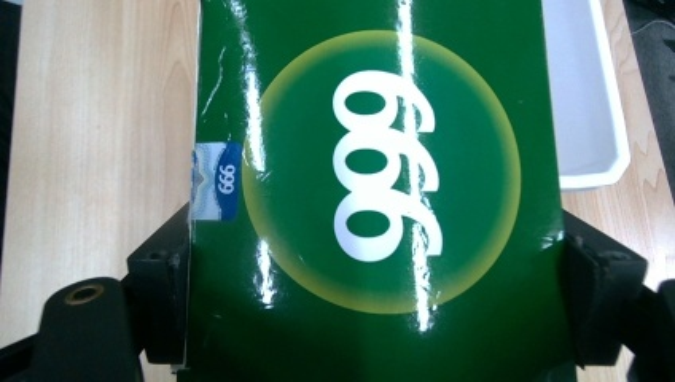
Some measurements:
Operator: How far is it from point (479, 19) over to the green box at (374, 183)? Tell me briefly.
Robot: The direct distance between point (479, 19) and the green box at (374, 183) works out to 4.6 centimeters.
Operator: Say the depth of the green box at (374, 183). Tell me briefly.
Robot: The distance between the lens and the green box at (374, 183) is 7.5 centimeters.
Operator: How far is point (105, 215) located from point (137, 272)? Tell me briefly.
Robot: The actual distance between point (105, 215) and point (137, 272) is close to 25.5 centimeters.
